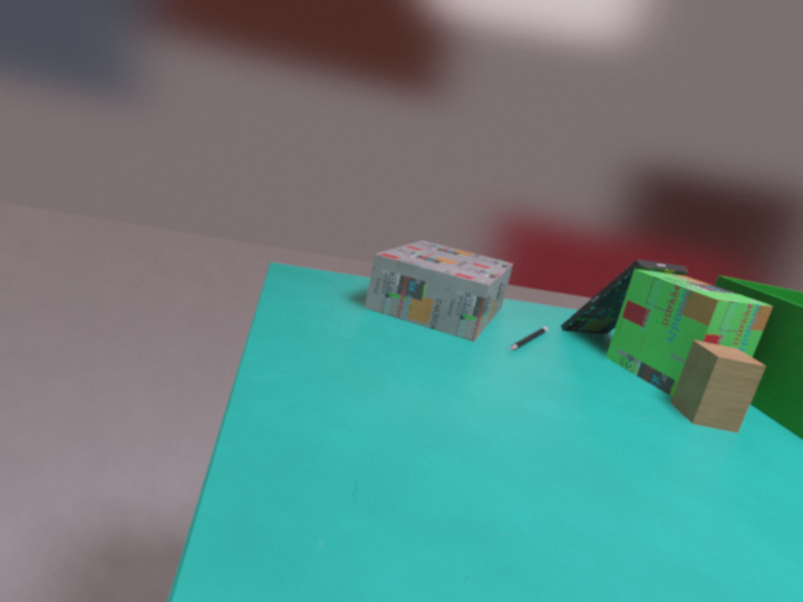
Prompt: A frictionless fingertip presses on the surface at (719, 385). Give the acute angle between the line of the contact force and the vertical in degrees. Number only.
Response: 90

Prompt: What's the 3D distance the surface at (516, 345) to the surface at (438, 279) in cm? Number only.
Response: 10

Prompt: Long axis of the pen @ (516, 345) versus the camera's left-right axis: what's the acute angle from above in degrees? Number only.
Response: 58

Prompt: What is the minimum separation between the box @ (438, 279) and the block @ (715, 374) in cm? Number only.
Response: 19

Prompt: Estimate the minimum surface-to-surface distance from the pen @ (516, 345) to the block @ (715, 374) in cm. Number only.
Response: 14

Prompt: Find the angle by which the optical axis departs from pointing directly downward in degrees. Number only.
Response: 75

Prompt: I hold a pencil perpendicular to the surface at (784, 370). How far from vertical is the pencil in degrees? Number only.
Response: 90

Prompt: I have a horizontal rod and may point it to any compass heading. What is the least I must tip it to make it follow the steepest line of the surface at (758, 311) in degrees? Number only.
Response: 89

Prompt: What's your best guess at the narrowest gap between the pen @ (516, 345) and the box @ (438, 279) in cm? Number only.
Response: 3

